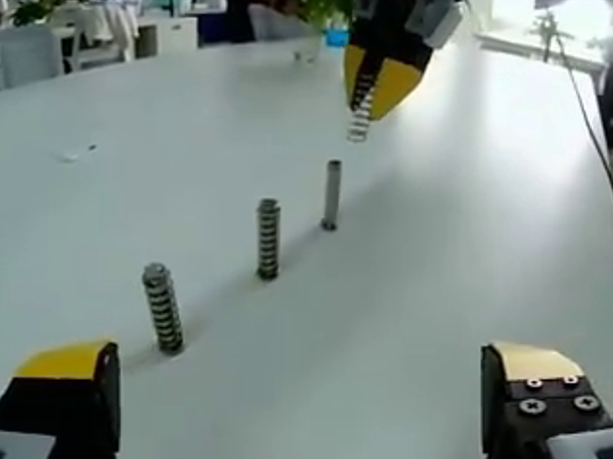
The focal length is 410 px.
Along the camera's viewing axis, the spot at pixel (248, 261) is 30.0 centimetres out.
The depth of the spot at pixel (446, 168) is 46.9 centimetres.
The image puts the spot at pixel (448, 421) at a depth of 19.0 centimetres.
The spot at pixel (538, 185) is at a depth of 44.0 centimetres.
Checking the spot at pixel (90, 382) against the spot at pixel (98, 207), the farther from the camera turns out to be the spot at pixel (98, 207).
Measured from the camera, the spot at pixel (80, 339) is 21.5 centimetres away.
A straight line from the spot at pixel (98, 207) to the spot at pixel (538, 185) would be 48.7 centimetres long.
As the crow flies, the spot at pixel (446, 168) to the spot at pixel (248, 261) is 28.7 centimetres.
